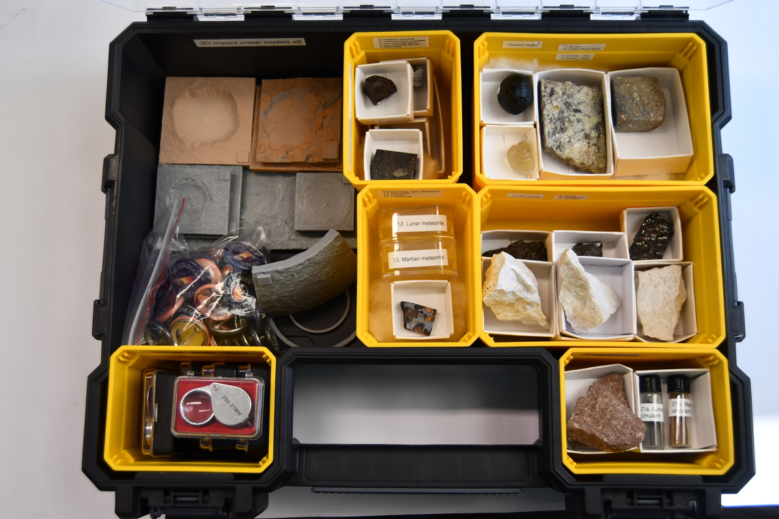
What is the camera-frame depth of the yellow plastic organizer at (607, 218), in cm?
61.0
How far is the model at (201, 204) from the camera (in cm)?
65.7
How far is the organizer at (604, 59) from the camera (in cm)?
62.8
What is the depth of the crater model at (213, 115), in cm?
66.6
